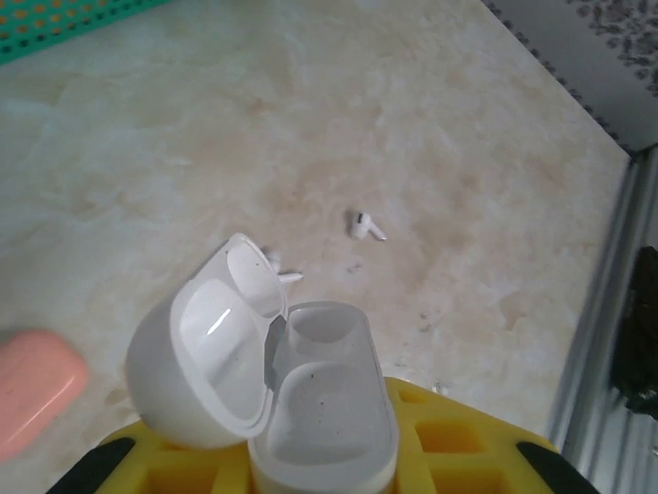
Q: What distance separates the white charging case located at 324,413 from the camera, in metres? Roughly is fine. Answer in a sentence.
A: Relative to the camera, the white charging case located at 324,413 sits at a depth of 0.07 m.
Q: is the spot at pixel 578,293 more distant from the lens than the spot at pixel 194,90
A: yes
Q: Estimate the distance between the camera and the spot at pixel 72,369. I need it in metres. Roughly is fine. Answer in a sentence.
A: The spot at pixel 72,369 lies at roughly 0.20 m from the camera.
